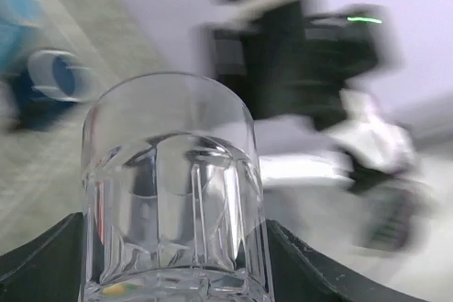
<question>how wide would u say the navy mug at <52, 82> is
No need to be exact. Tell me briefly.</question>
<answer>The span of the navy mug at <52, 82> from edge to edge is 10 cm.</answer>
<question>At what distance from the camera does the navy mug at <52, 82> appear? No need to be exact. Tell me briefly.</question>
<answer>In this image, the depth of the navy mug at <52, 82> is roughly 44 cm.</answer>
